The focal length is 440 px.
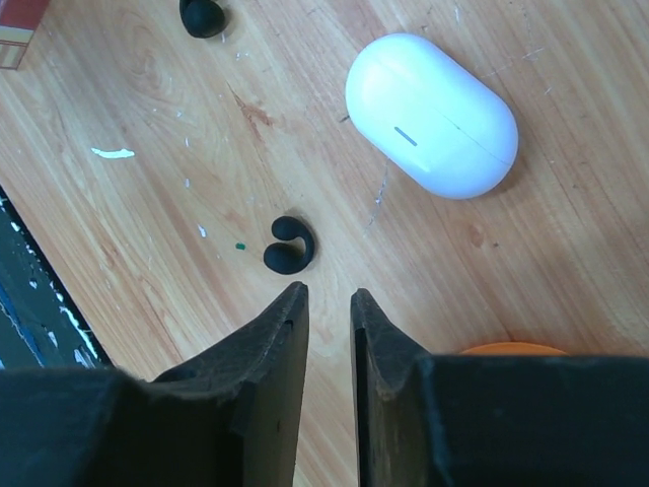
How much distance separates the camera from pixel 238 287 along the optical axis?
0.235 metres

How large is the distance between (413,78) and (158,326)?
214 mm

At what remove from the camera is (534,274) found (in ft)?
0.539

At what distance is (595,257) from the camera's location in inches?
6.02

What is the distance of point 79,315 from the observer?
31.2cm

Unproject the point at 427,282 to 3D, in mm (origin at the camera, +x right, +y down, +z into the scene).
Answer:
(44, 17, 185)

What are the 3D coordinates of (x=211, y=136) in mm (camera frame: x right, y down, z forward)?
(-55, -52, 215)

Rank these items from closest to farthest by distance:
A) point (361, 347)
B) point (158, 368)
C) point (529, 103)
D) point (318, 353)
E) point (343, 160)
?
point (361, 347) < point (529, 103) < point (343, 160) < point (318, 353) < point (158, 368)

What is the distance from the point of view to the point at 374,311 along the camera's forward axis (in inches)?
4.51

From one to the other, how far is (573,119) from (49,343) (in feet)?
1.220

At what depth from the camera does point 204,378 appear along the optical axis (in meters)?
0.071

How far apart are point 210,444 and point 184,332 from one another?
0.224 m

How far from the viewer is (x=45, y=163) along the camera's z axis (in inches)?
10.98

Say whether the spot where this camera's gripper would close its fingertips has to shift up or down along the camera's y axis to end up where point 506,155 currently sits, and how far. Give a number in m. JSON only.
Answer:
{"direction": "up", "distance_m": 0.046}

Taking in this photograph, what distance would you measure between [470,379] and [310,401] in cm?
21.6

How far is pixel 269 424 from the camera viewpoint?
0.080 m

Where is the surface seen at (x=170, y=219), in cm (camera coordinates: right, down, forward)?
(-8.4, -1.3, 24.3)

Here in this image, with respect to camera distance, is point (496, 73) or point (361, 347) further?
point (496, 73)

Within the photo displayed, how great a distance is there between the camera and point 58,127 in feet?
0.866

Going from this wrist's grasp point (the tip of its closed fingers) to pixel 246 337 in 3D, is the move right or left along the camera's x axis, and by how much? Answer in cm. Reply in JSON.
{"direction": "left", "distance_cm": 1.9}

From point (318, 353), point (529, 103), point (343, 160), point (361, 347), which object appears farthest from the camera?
point (318, 353)

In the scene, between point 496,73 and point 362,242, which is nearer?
point 496,73

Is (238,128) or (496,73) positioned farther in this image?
(238,128)

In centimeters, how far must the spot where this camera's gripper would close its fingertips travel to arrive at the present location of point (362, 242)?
5.1

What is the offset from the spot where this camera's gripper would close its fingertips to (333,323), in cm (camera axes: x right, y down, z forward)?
(0.3, 2.2, 6.4)

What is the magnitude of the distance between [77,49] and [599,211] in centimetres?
26.5

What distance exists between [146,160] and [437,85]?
6.52 inches
